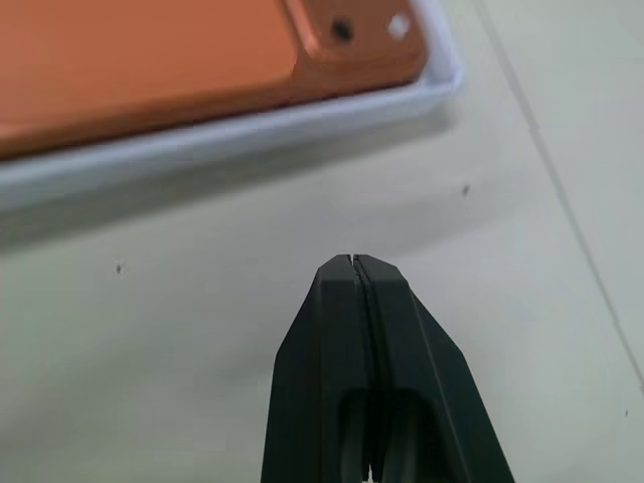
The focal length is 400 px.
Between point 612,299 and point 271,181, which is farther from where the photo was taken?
point 612,299

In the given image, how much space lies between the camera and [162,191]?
11.2 cm

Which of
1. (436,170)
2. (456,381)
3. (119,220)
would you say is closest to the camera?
(456,381)

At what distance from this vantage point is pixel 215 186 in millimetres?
118

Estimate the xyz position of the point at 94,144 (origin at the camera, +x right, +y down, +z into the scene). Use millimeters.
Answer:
(-58, -25, 103)

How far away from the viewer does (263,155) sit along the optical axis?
0.125m

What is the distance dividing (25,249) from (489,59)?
0.190 meters

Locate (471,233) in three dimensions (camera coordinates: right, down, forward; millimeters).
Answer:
(60, -3, 154)

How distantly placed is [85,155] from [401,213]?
0.328 ft

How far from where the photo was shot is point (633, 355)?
0.179 m

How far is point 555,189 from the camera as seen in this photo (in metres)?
0.180

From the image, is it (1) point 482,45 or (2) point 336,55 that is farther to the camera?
(1) point 482,45

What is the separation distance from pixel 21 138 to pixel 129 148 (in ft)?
0.077

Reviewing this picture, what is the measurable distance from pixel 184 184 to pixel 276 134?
0.105 ft

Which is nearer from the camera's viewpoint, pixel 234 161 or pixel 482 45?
pixel 234 161

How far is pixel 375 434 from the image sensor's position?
0.063 metres

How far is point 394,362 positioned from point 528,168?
149 mm

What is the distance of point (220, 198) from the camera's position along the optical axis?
4.63 inches

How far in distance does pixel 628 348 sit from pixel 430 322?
168 millimetres

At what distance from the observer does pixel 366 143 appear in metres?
0.141

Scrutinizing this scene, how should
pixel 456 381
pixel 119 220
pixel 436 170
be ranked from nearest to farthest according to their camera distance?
1. pixel 456 381
2. pixel 119 220
3. pixel 436 170

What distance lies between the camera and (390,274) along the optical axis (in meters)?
0.078

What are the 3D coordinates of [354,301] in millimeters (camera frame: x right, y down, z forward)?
(7, 11, 72)
